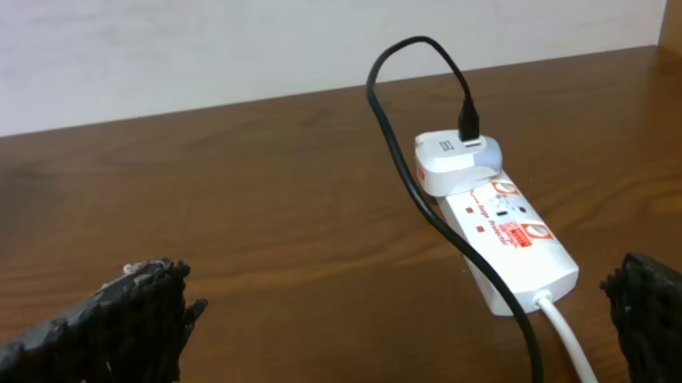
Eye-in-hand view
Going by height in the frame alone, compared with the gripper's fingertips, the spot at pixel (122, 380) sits lower.
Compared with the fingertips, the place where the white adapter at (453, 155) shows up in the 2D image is higher.
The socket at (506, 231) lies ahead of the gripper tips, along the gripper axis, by 19cm.
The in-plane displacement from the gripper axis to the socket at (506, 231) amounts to 8cm right and 12cm down.
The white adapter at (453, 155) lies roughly 25cm from the fingertips.
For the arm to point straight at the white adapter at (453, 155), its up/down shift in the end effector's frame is 8cm down.
